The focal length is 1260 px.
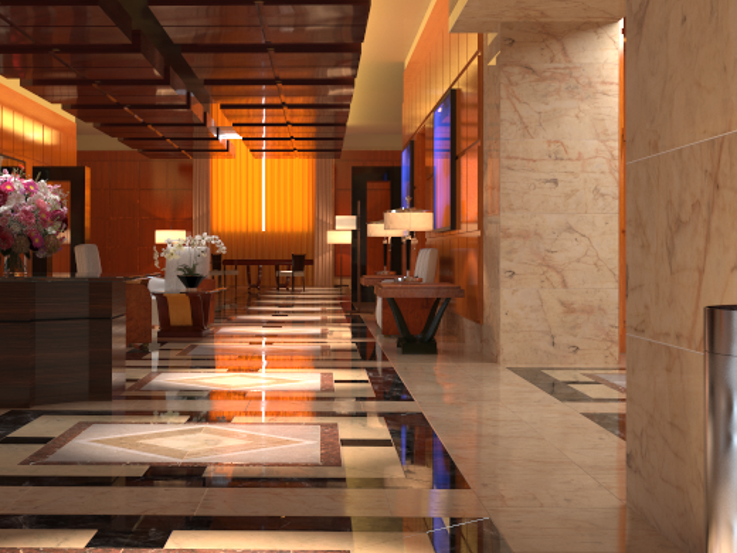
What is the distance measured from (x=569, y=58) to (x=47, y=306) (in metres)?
4.92

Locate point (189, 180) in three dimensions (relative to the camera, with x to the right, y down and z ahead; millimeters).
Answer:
(-4965, -2649, 34482)

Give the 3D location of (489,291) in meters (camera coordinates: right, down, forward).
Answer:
(1.02, 0.12, 10.73)

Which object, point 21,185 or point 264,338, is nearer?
point 21,185

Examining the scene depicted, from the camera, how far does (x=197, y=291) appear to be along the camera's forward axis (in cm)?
1279

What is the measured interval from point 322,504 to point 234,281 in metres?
30.3

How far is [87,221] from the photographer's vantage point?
2314 centimetres

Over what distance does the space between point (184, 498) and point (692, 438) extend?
5.89 ft

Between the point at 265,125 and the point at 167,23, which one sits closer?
the point at 167,23

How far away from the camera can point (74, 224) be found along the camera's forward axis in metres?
22.9

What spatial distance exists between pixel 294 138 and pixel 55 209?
18867 mm

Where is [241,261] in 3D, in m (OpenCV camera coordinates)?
(-2.97, -0.35, 29.25)

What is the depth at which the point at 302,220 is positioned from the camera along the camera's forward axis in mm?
34512

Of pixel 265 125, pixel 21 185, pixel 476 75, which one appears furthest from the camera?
pixel 265 125

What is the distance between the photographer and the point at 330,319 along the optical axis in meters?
16.8

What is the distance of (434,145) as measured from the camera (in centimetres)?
1483

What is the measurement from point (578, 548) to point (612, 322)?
21.3 feet

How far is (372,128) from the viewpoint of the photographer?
108 ft

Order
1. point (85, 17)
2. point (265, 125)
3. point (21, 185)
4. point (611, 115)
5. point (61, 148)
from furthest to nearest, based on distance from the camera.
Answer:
point (61, 148) → point (265, 125) → point (85, 17) → point (611, 115) → point (21, 185)

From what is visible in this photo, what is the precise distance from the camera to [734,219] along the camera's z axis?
3318 mm

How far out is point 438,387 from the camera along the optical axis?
8.30m

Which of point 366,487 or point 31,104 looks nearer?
point 366,487

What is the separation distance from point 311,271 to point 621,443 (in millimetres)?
28765
